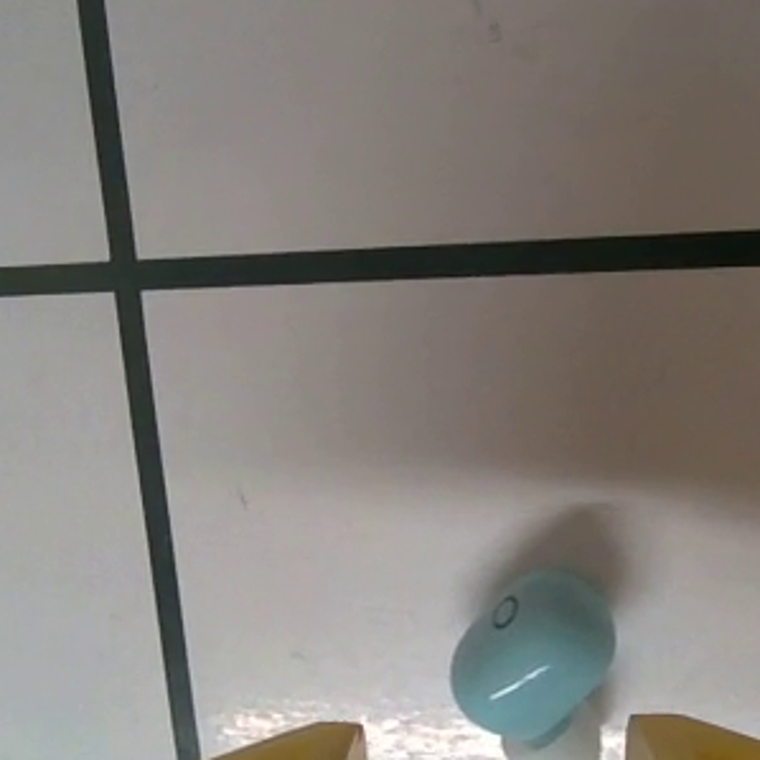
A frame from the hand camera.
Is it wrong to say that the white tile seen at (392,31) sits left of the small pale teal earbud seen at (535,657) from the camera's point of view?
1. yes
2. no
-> 2. no
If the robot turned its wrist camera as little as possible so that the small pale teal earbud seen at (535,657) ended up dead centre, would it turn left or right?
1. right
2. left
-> 1. right
